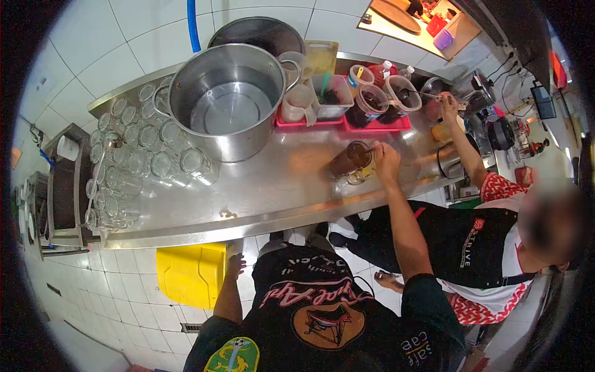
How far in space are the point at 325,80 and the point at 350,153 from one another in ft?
0.956

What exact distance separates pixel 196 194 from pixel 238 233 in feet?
0.646

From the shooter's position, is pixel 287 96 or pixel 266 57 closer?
pixel 266 57

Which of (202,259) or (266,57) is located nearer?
(266,57)

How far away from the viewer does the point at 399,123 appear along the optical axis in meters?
0.784

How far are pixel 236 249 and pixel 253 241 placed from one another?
0.143m

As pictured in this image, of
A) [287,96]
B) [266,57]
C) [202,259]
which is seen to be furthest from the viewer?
[202,259]

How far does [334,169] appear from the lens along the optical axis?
2.205 ft

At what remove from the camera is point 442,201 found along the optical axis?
1815 mm

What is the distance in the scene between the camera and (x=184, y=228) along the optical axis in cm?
57.5

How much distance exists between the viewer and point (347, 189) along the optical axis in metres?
0.700

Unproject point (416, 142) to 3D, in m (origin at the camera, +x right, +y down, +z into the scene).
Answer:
(0.561, -0.187, 0.805)

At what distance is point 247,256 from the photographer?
1.314 meters

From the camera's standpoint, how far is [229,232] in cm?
59.6

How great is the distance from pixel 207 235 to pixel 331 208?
46.7cm

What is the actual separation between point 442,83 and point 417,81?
7.73 inches

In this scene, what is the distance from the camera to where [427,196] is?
5.765ft

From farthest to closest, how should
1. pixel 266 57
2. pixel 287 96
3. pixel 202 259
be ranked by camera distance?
pixel 202 259, pixel 287 96, pixel 266 57

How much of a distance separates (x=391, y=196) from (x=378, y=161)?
100 millimetres

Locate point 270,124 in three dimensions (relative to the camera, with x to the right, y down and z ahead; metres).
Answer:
(-0.107, -0.189, 0.610)

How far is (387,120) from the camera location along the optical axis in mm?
773

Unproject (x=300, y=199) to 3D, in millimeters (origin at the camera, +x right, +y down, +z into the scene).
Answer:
(-5, 66, 688)
